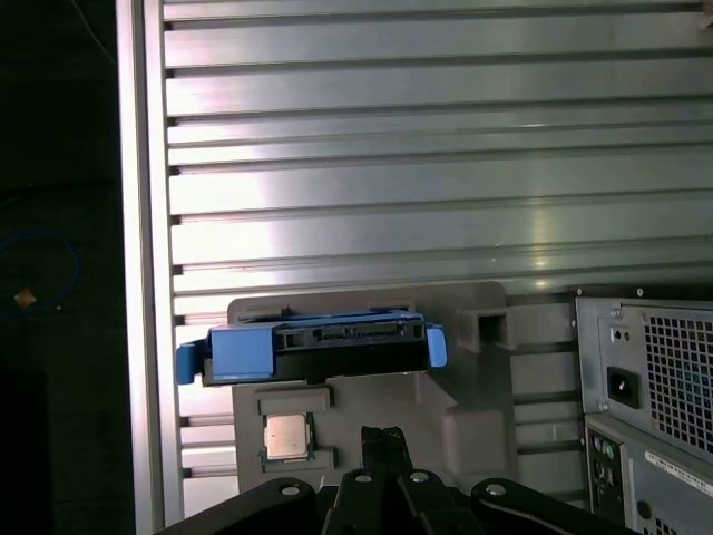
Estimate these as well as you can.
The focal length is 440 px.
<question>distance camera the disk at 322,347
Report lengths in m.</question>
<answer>It's about 0.195 m away.</answer>
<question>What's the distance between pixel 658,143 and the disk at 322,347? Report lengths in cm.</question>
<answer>Close to 34.5 cm.</answer>
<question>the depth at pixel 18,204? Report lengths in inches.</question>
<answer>Somewhere near 45.5 in.</answer>
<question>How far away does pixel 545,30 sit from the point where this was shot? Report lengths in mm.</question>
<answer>About 361 mm.</answer>
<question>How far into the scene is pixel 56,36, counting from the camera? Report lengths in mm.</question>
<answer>I'd estimate 1187 mm.</answer>
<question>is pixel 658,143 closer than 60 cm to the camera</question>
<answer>Yes.</answer>
